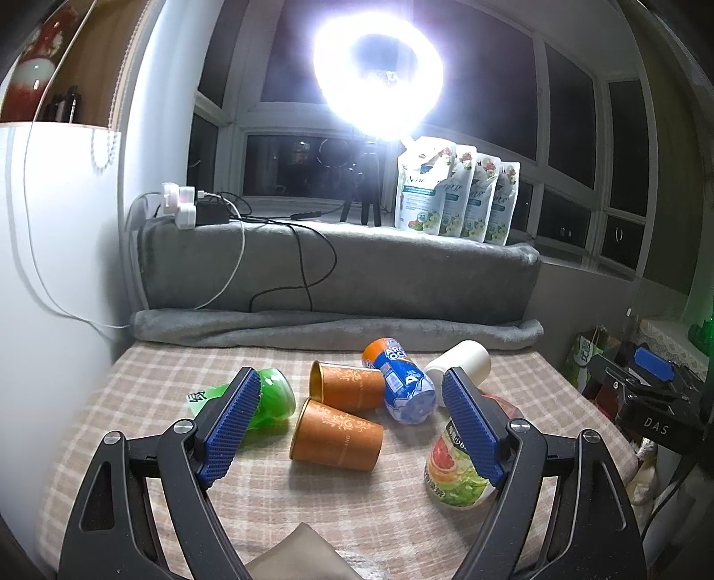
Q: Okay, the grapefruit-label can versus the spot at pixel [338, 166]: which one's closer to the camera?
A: the grapefruit-label can
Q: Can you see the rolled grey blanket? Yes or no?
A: yes
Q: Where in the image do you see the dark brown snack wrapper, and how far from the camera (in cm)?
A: not visible
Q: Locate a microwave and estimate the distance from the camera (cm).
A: not in this picture
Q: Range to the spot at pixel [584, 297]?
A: 57.1 centimetres
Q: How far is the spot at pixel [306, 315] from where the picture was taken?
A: 46.5 centimetres
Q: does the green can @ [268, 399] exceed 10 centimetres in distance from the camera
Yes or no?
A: yes
